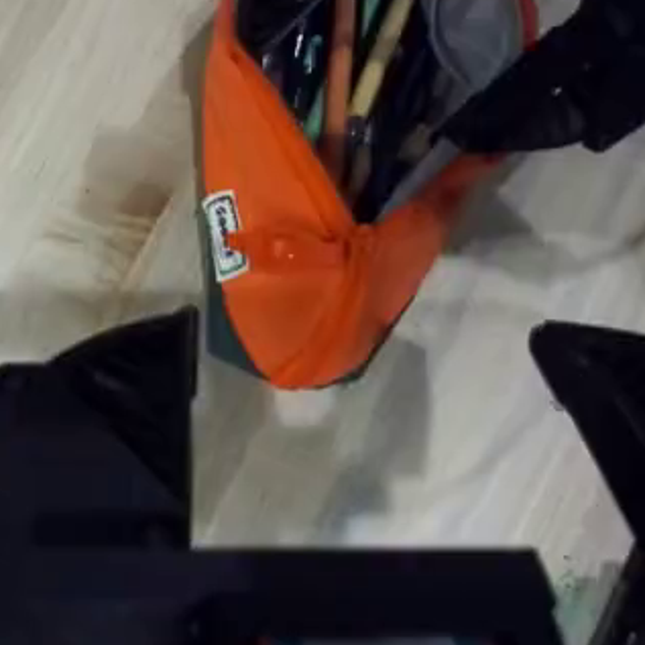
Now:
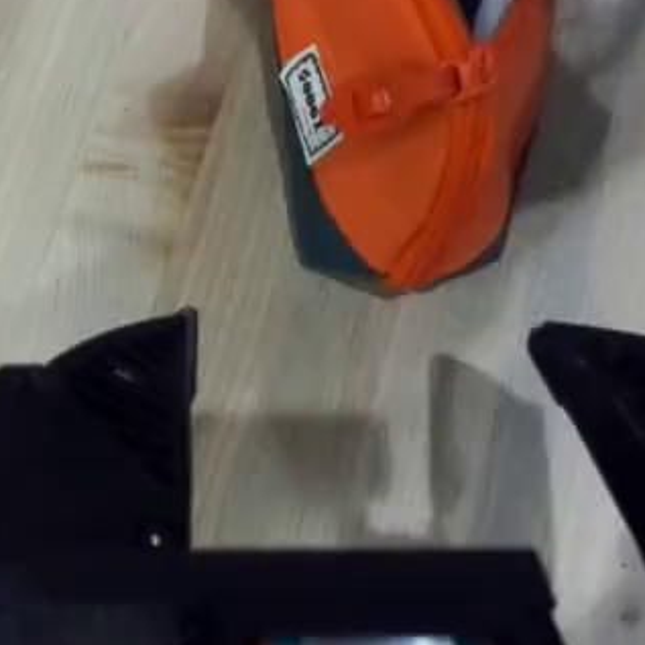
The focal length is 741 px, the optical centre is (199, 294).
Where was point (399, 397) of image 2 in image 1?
[258, 470]
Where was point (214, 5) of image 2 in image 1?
[180, 111]
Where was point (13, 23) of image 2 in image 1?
[5, 93]
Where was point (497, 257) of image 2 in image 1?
[360, 372]
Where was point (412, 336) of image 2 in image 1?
[279, 423]
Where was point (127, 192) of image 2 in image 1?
[75, 262]
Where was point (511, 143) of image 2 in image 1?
[370, 317]
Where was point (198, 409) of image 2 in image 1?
hidden
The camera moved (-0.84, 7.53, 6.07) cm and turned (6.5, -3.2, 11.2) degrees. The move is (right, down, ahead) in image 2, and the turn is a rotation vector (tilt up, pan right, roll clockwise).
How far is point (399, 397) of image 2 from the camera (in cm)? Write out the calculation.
In image 1: (258, 470)
Lens distortion: small
Without the rotation = (258, 470) rotated by (-6.5, 3.2, -11.2) degrees = (345, 543)
Disparity in y = 543 - 397 = 146 px
Pixels from centre = 543 - 294 = 249 px
Depth = (focal length * move down - pixels from centre * move ahead) / disparity = (741 * 7.53 - 249 * 6.07) / 146 = (5579.73 - 1511.43) / 146 = 4068.3 / 146 = 27.9 cm
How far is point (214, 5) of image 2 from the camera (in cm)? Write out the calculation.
In image 1: (180, 111)
Lens distortion: small
Without the rotation = (180, 111) rotated by (-6.5, 3.2, -11.2) degrees = (195, 201)
Disparity in y = 201 - 5 = 196 px
Pixels from centre = 201 - 294 = -93 px
Depth = (focal length * move down - pixels from centre * move ahead) / disparity = (741 * 7.53 - (-93) * 6.07) / 196 = (5579.73 - (-564.51)) / 196 = 6144.24 / 196 = 31.3 cm
